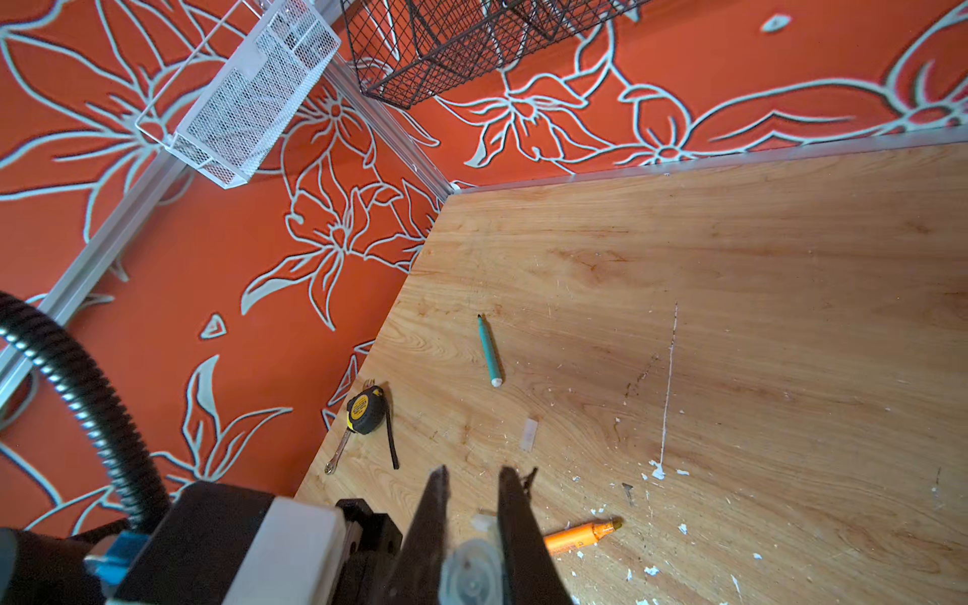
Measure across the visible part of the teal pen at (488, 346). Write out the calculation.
Actual size ≈ 11.8 cm
Edges: (480, 314), (498, 386)
Apparent size = √((498 − 480)² + (386 − 314)²) = 74 px
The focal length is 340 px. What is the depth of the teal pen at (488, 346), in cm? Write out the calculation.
Distance from the camera = focal length × actual size ÷ apparent size = 340 × 11.8 ÷ 74 = 54.2 cm
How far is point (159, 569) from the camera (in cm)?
8.4
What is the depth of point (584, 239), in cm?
51.6
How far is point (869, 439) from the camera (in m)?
0.261
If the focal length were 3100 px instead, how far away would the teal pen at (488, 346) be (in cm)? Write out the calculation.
Distance from the camera = focal length × actual size ÷ apparent size = 3100 × 11.8 ÷ 74 = 494.3 cm
